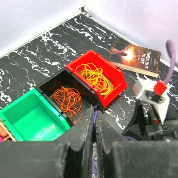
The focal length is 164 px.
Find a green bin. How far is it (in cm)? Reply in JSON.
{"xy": [34, 120], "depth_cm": 50.9}
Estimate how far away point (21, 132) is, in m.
0.49
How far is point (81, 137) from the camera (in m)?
0.08
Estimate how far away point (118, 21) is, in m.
0.77
